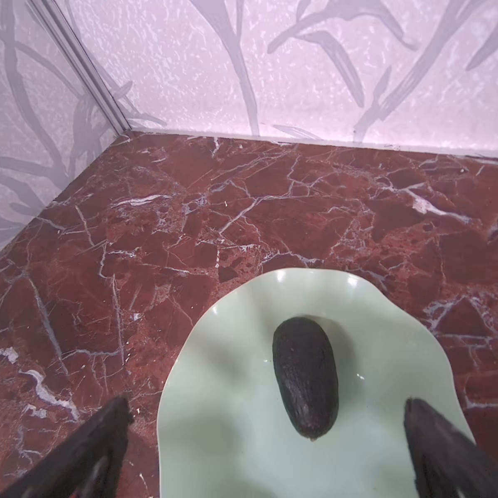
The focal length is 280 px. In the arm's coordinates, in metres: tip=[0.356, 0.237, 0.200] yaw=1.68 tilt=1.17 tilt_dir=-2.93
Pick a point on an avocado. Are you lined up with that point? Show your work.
Avocado: pixel (306, 379)
Spot straight below the gripper: (314, 462)
Gap right in the picture ≈ 0.004 m
Gap up in the picture ≈ 0.047 m
Picture right, in the arm's axes = (cos(yaw), sin(yaw)) = (cos(1.68), sin(1.68)) = (-0.109, 0.994)
Picture up, in the arm's axes = (-sin(yaw), cos(yaw)) = (-0.994, -0.109)
Move = gap right × picture right + gap up × picture up = 0.004 × (-0.109, 0.994) + 0.047 × (-0.994, -0.109) = (-0.047, -0.001) m
Target = tip + move = (0.356, 0.237) + (-0.047, -0.001) = (0.309, 0.236) m
Length of the move = √((-0.047)² + (-0.001)²) = 0.047 m
Lined up (within 0.02 m)? 0.047 ≥ 0.02, so no
